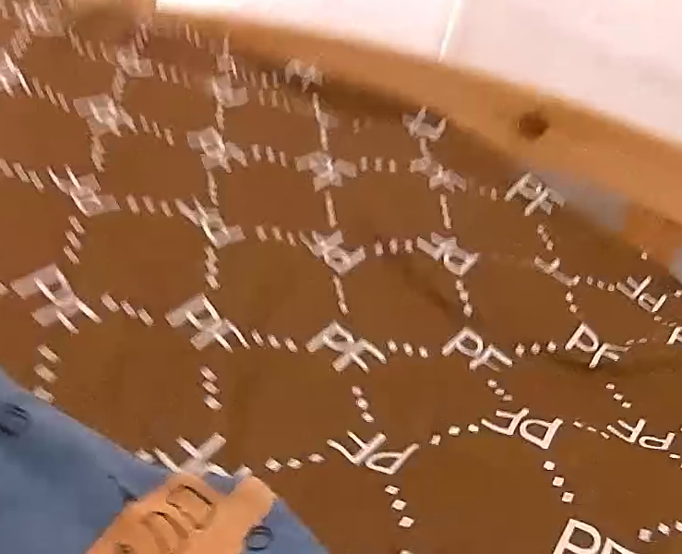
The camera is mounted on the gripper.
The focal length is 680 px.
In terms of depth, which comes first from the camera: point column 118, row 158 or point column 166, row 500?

Point column 166, row 500.

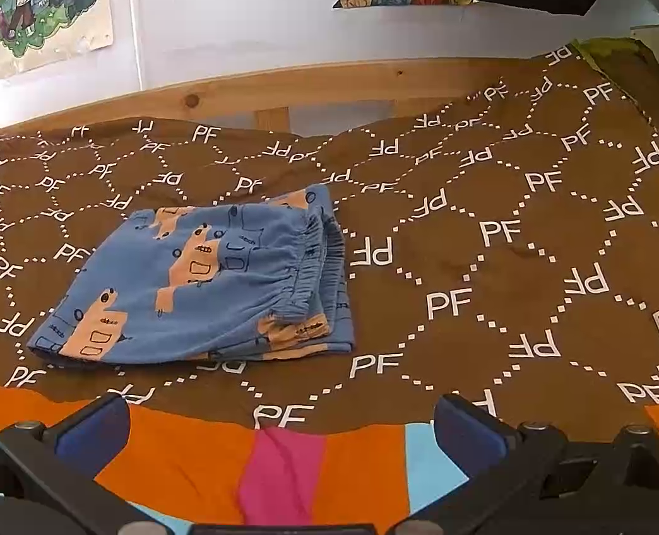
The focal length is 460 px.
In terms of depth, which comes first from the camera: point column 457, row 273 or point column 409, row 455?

Point column 409, row 455.

